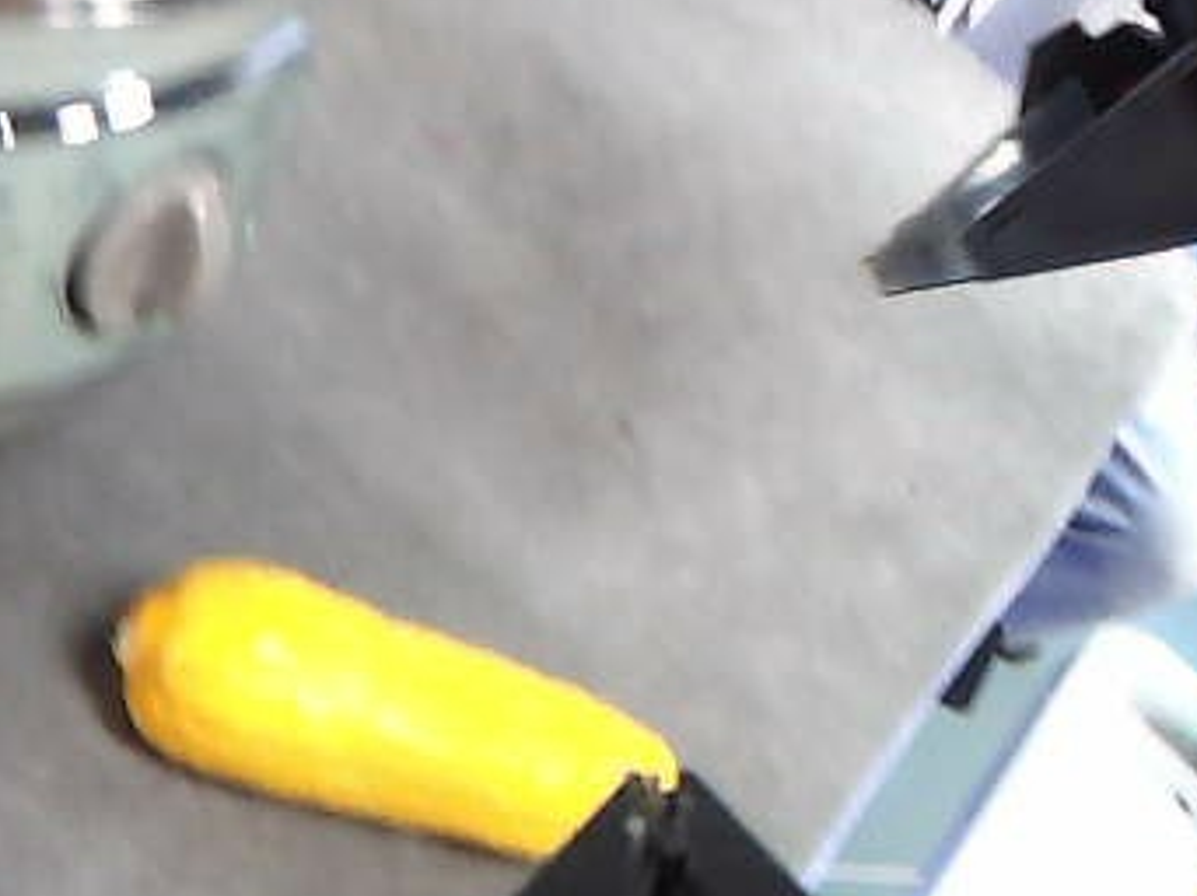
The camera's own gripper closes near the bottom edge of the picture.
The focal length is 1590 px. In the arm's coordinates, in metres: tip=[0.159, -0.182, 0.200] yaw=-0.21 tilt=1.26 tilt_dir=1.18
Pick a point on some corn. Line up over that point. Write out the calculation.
Corn: pixel (393, 715)
Going straight down, the gripper lands: below the image
Error right in the image: about 0.022 m
Error up in the image: about 0.146 m
Image right, in the arm's axes = (cos(yaw), sin(yaw)) = (cos(-0.21), sin(-0.21)) = (0.978, -0.208)
Image up, in the arm's axes = (-sin(yaw), cos(yaw)) = (0.208, 0.978)
Move = error right * image right + error up * image up = 0.022 * (0.978, -0.208) + 0.146 * (0.208, 0.978) = (0.052, 0.138) m
Target = tip + move = (0.159, -0.182) + (0.052, 0.138) = (0.211, -0.044) m
Distance to move = sqrt(0.052^2 + 0.138^2) = 0.147 m
Already lined up (within 0.02 m)? 0.147 >= 0.02, so no
